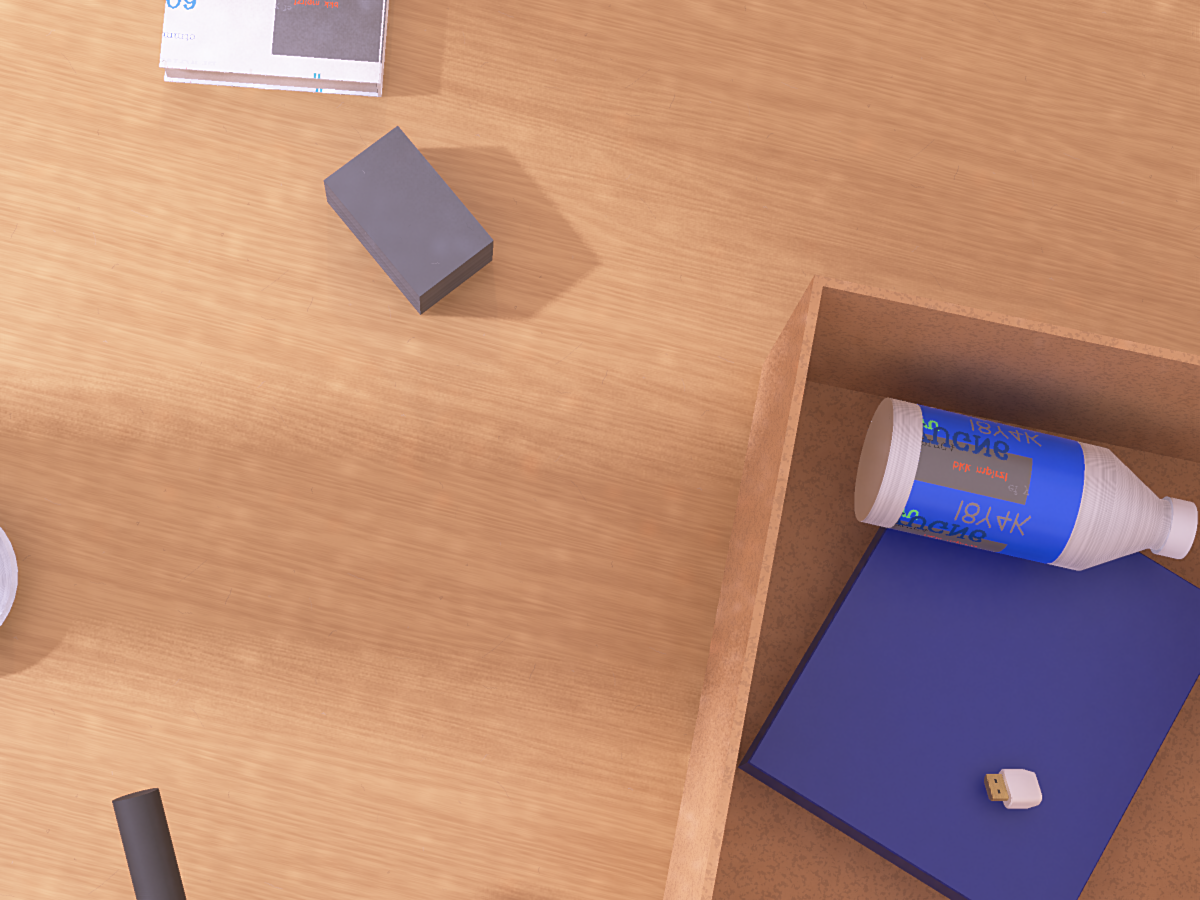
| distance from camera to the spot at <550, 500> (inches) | 44.9 |
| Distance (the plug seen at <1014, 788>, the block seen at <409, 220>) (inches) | 16.9 |
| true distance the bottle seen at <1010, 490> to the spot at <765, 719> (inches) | 7.2 |
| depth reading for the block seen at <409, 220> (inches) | 44.5 |
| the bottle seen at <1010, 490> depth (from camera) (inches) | 41.3 |
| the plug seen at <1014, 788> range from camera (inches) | 42.1 |
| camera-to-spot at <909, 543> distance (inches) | 43.6 |
